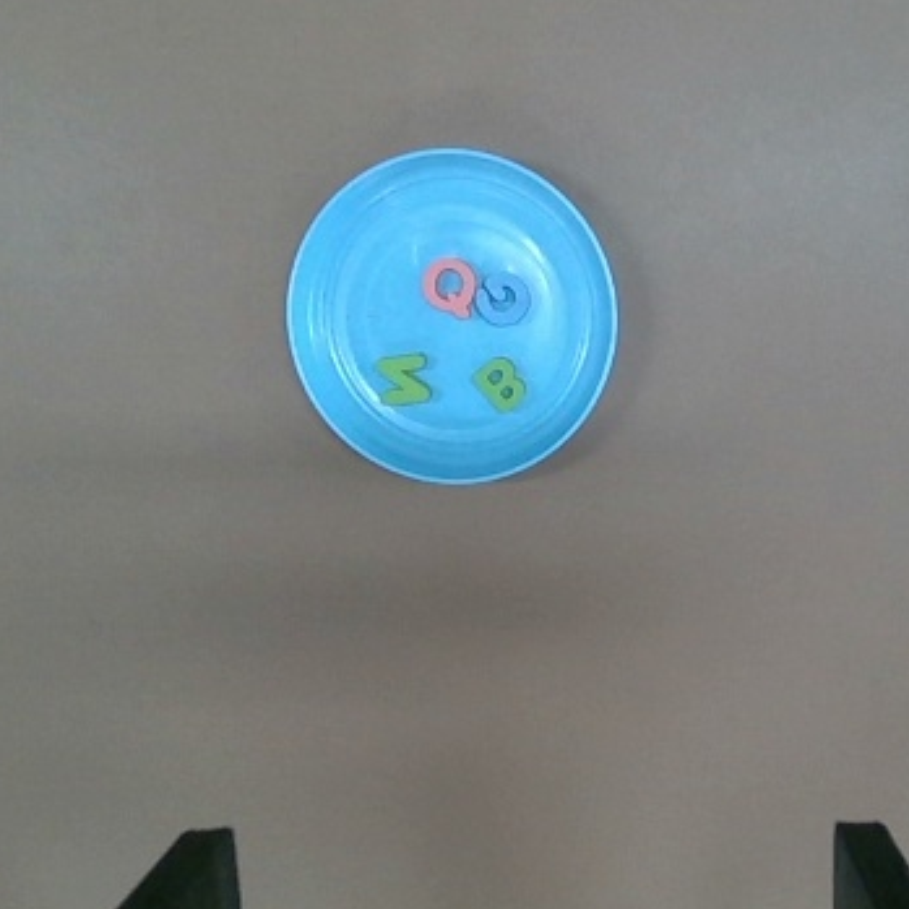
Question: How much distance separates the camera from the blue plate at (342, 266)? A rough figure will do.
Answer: ~61 centimeters

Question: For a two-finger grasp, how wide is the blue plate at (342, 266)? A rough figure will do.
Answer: ~20 centimeters

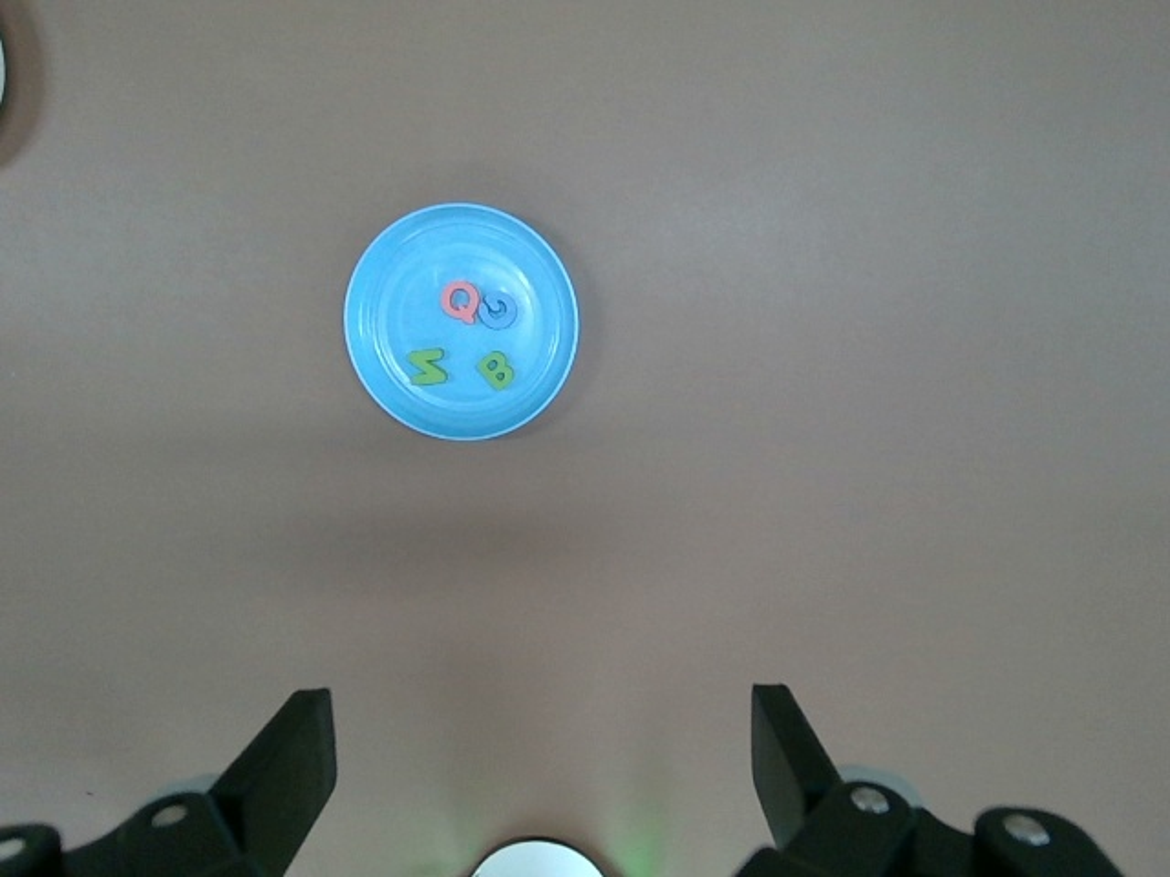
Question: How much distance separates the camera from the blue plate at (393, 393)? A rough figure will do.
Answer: ~62 centimeters

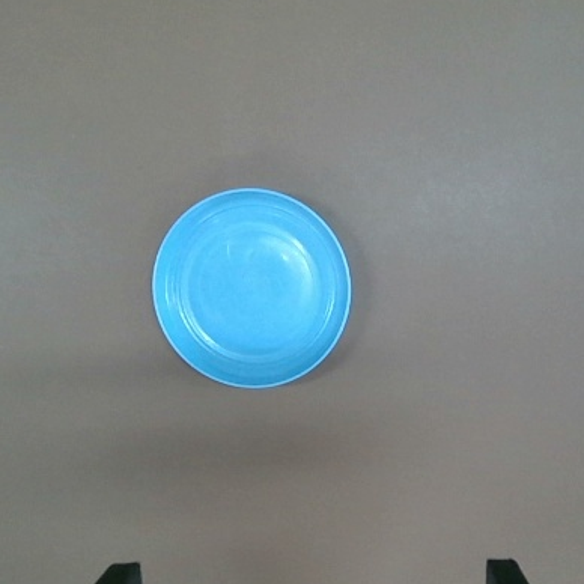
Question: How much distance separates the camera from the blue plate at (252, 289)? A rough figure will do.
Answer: ~60 centimeters

